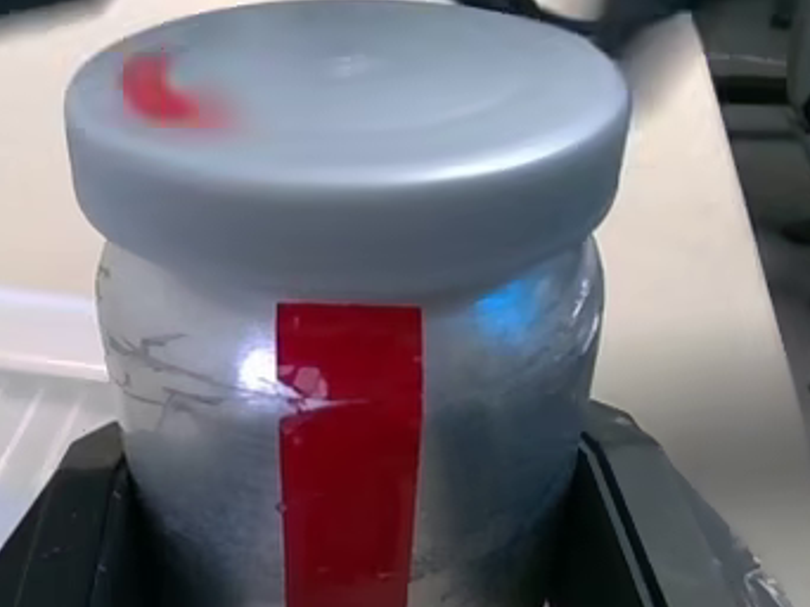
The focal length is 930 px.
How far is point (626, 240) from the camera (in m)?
0.39
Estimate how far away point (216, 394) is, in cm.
8.2
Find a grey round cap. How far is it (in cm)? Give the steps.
Location: (318, 145)
Endpoints: (69, 150), (621, 150)
Apparent size = 621 − 69 = 552 px
Physical size ≈ 4.6 cm
Distance = focal length × physical size ÷ apparent size = 930 × 4.6 ÷ 552 = 7.8 cm
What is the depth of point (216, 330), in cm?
8.0
